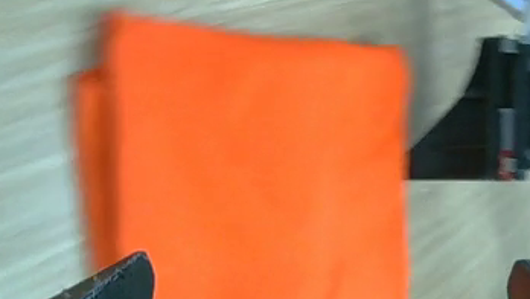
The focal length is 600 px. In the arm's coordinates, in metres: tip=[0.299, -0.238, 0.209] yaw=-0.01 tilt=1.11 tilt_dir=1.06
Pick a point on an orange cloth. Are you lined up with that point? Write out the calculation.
Orange cloth: at (241, 156)
Going straight down, the gripper lands at: (54, 238)
Error right in the picture ≈ 0.088 m
Error up in the picture ≈ 0.044 m
Picture right, in the arm's axes = (cos(yaw), sin(yaw)) = (cos(-0.01), sin(-0.01)) = (1.000, -0.010)
Picture up, in the arm's axes = (-sin(yaw), cos(yaw)) = (0.010, 1.000)
Move = error right × picture right + error up × picture up = 0.088 × (1.000, -0.010) + 0.044 × (0.010, 1.000) = (0.088, 0.043) m
Goal = tip + move = (0.299, -0.238) + (0.088, 0.043) = (0.387, -0.195) m
Length of the move = √(0.088² + 0.043²) = 0.098 m
Lined up (within 0.02 m)? 0.098 ≥ 0.02, so no
